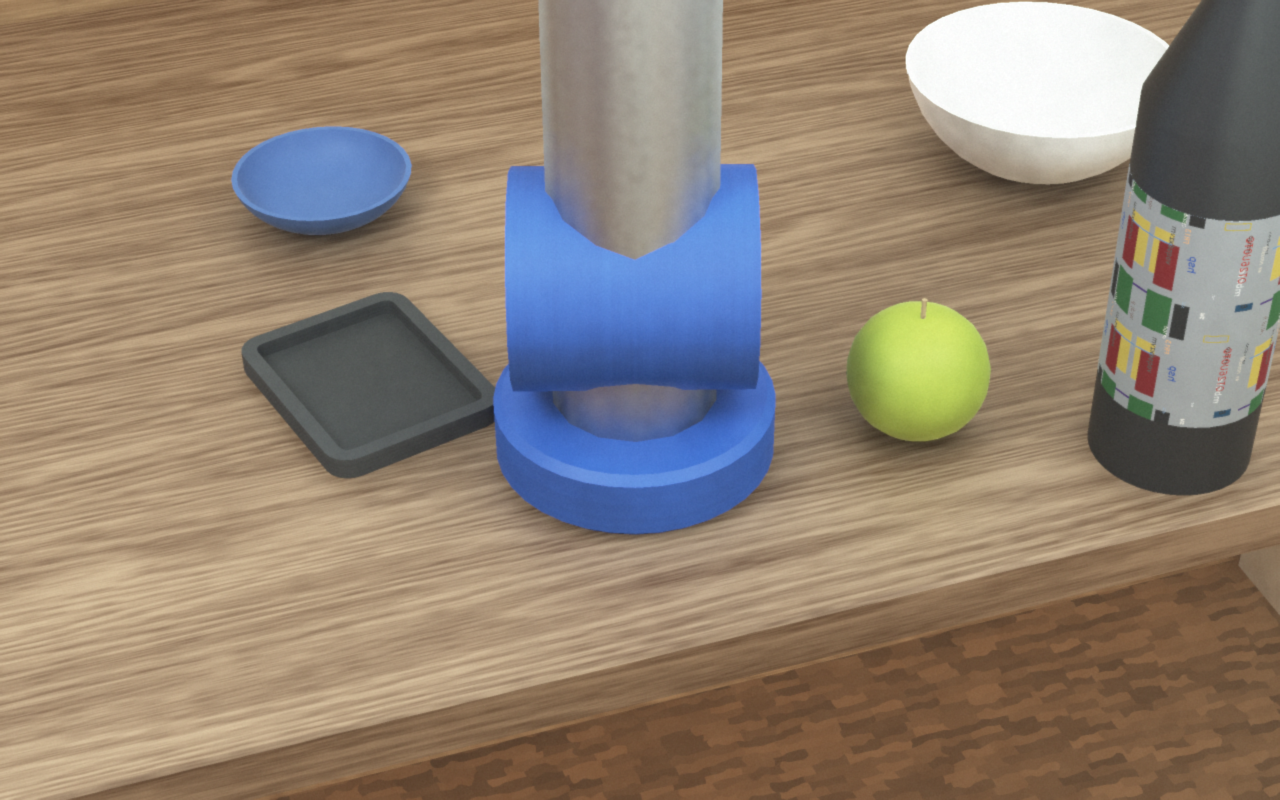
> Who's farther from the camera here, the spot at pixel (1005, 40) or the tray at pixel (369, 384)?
Looking at the spot at pixel (1005, 40) and the tray at pixel (369, 384), the one further back is the spot at pixel (1005, 40).
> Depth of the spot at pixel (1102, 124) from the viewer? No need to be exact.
The camera is separated from the spot at pixel (1102, 124) by 123 centimetres.
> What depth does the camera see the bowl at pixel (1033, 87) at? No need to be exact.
The bowl at pixel (1033, 87) has a depth from the camera of 125 centimetres.
